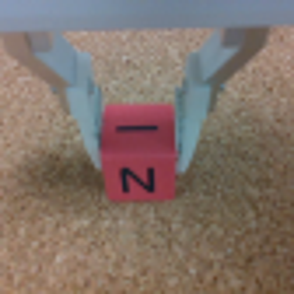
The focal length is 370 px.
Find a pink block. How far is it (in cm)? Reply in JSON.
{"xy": [138, 148], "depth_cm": 16.4}
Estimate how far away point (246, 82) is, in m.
0.247
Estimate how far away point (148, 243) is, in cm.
17.3
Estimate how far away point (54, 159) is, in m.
0.207
